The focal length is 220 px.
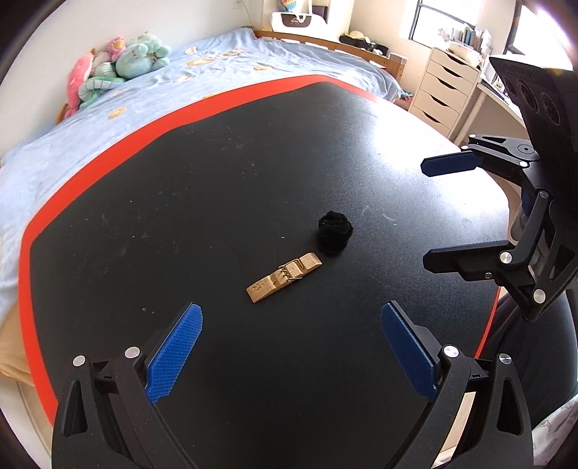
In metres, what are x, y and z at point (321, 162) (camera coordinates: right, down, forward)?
(0.033, -0.091, 0.236)

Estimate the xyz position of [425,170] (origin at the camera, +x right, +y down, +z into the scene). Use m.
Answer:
(0.120, -0.066, 0.166)

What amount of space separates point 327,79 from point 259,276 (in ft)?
1.579

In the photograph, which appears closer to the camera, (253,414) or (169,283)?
(253,414)

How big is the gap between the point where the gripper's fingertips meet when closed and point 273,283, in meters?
0.031

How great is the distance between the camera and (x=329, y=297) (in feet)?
0.528

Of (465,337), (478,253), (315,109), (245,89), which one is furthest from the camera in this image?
(245,89)

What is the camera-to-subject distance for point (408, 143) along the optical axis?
285 millimetres

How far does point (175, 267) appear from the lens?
0.161 m

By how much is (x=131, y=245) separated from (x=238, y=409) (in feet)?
0.541

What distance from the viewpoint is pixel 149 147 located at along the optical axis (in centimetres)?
23.9

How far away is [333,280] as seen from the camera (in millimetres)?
168

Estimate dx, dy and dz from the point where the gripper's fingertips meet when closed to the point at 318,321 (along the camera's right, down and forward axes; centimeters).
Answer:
(1.9, 2.0, 2.1)

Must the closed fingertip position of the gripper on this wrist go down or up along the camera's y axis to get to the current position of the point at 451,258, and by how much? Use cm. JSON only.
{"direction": "up", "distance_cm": 2.7}

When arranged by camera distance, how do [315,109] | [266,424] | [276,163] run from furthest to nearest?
1. [315,109]
2. [276,163]
3. [266,424]

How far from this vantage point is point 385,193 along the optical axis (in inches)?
8.71

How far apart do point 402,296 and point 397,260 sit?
33mm

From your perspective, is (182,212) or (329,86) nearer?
(182,212)

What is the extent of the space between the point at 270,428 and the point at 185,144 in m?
0.309

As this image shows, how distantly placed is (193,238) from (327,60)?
1.008m

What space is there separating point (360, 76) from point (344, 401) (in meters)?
0.903

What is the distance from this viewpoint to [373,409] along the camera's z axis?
11.8cm

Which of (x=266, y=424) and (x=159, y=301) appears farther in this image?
(x=159, y=301)

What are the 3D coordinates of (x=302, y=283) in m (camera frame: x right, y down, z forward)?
(0.008, 0.029, 0.165)

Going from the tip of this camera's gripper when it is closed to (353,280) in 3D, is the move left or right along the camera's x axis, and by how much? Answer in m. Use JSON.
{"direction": "right", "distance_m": 0.049}

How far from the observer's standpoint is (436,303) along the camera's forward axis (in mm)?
162

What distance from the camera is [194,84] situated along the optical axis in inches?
20.22
